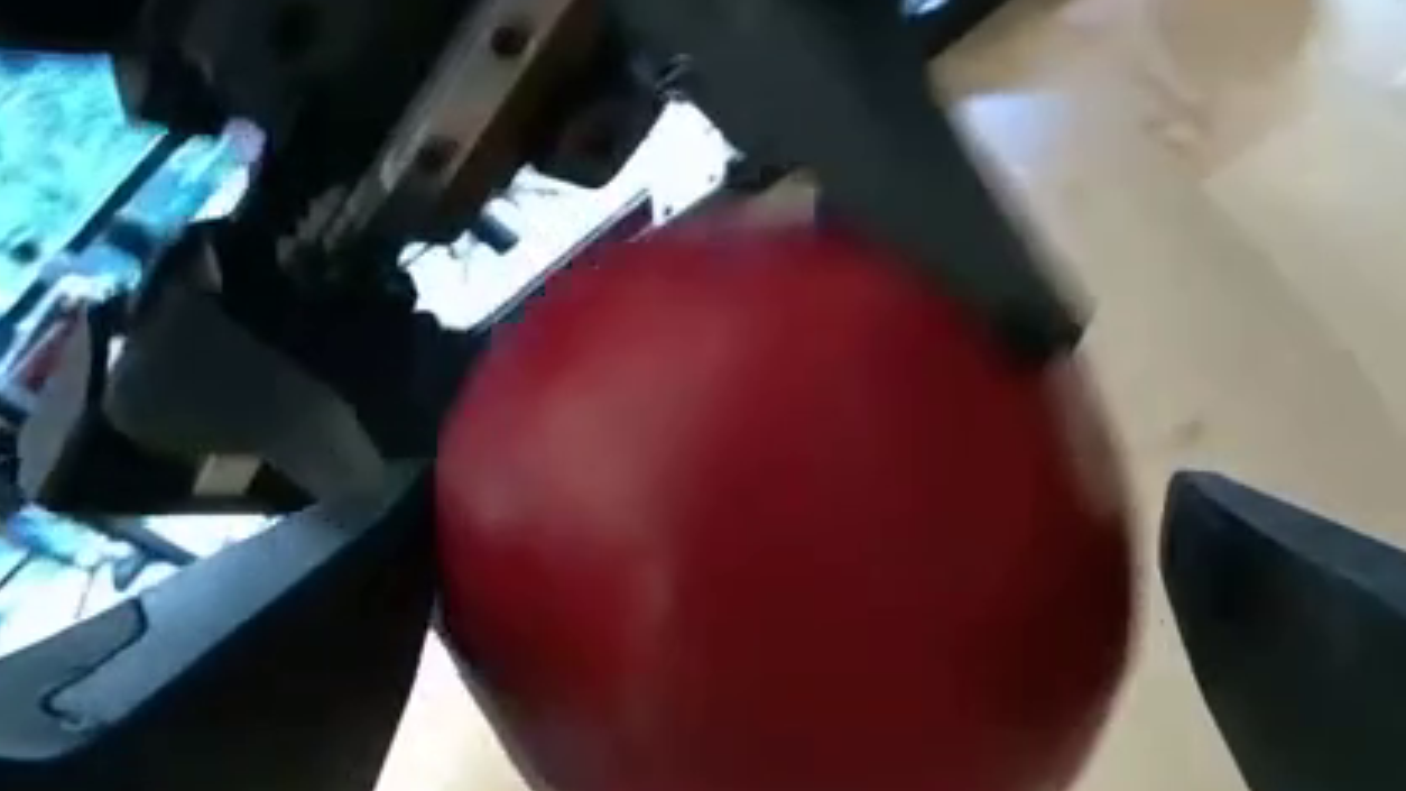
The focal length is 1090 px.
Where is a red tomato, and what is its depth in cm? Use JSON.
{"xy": [785, 546], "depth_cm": 7.9}
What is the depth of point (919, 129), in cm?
9.5
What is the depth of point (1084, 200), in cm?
45.5
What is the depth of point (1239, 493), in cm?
9.7
